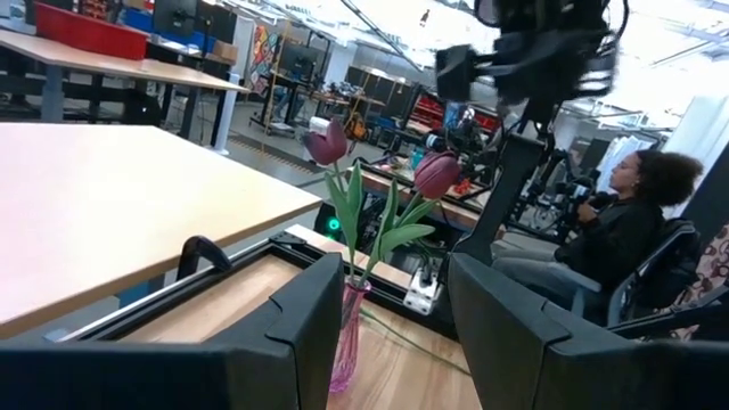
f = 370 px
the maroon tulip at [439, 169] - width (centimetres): 4.6
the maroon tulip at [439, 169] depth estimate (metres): 0.351
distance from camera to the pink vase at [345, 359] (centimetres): 46.5
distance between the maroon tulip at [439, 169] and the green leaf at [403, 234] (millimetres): 78
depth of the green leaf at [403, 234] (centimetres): 38.3
